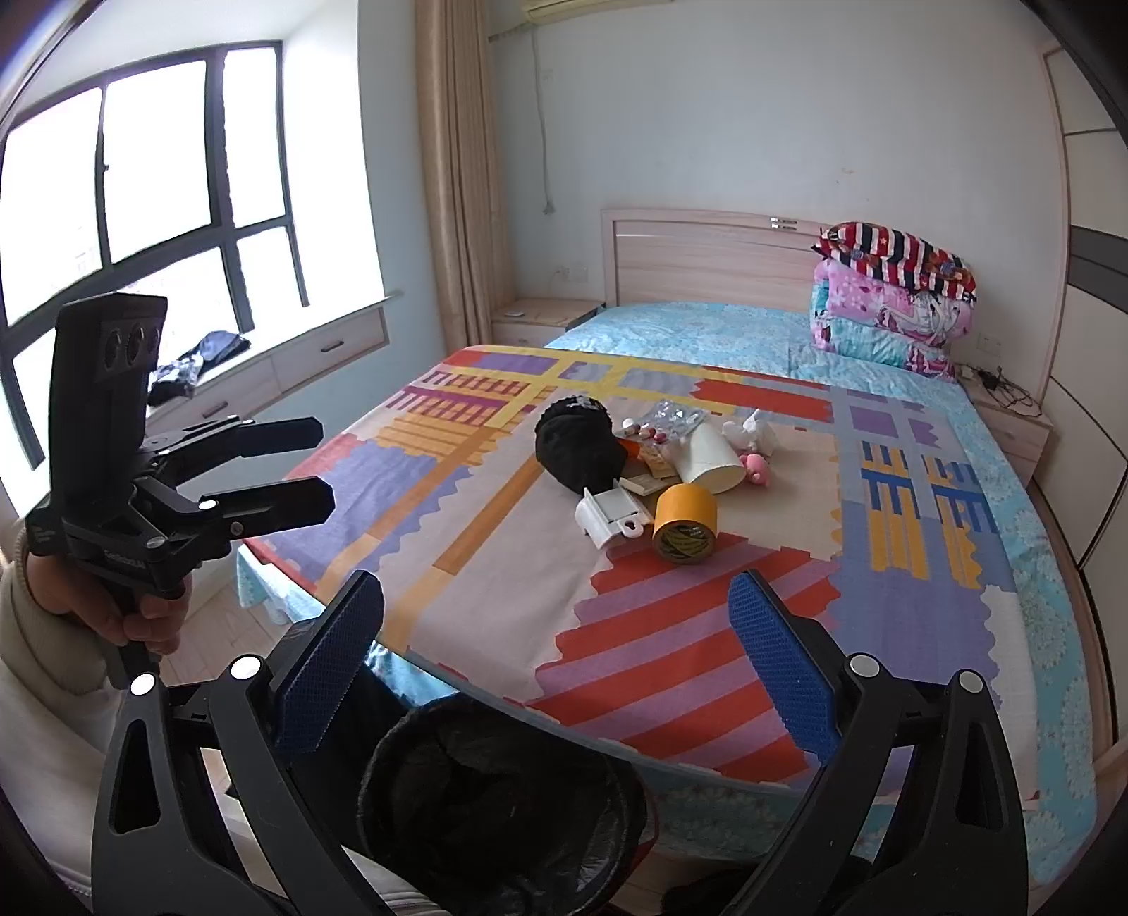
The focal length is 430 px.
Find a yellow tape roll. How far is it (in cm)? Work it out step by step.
Position in the image: (687, 506)
Endpoints: (683, 563), (688, 483)
Size in pixels = √((688 − 683)² + (563 − 483)²) = 80 px
Actual size ≈ 6.0 cm
Distance from the camera = focal length × actual size ÷ size in pixels = 430 × 6.0 ÷ 80 = 32.2 cm
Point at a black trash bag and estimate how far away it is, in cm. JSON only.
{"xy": [483, 809], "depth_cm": 33.6}
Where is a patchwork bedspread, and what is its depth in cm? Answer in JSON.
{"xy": [875, 529], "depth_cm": 30.2}
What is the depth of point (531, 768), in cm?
36.3
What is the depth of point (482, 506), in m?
0.390
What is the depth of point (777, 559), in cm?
29.9
